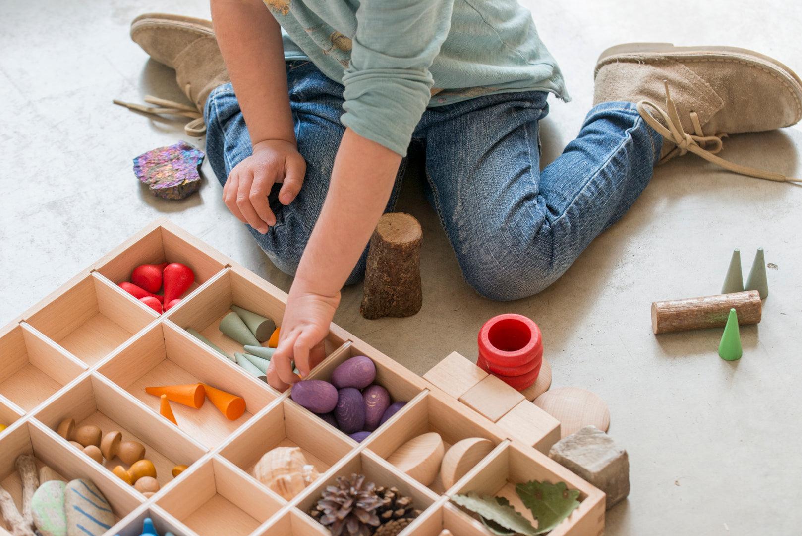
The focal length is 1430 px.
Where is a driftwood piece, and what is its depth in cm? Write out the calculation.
Position in the image: (393, 268)
Edge pixels: (387, 316), (400, 212)
Apparent size = √((400 − 387)² + (316 − 212)²) = 105 px
Physical size ≈ 7.8 cm
Distance from the camera = focal length × physical size / apparent size = 1430 × 7.8 / 105 = 106.2 cm
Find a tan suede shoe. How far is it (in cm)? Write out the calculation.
Position in the image: (184, 59)
Edge pixels: (167, 14), (202, 133)
Apparent size = √((202 − 167)² + (133 − 14)²) = 124 px
Physical size ≈ 11.2 cm
Distance from the camera = focal length × physical size / apparent size = 1430 × 11.2 / 124 = 129.2 cm
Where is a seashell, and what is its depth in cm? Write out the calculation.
Position in the image: (285, 471)
Edge pixels: (255, 465), (316, 477)
Apparent size = √((316 − 255)² + (477 − 465)²) = 62 px
Physical size ≈ 4.1 cm
Distance from the camera = focal length × physical size / apparent size = 1430 × 4.1 / 62 = 94.6 cm
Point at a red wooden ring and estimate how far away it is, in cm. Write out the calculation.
Position in the image: (510, 341)
Edge pixels: (477, 341), (541, 340)
Apparent size = √((541 − 477)² + (341 − 340)²) = 64 px
Physical size ≈ 4.6 cm
Distance from the camera = focal length × physical size / apparent size = 1430 × 4.6 / 64 = 102.8 cm
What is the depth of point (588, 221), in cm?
110.8
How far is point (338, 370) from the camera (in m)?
0.981
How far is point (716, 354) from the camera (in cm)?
106.9
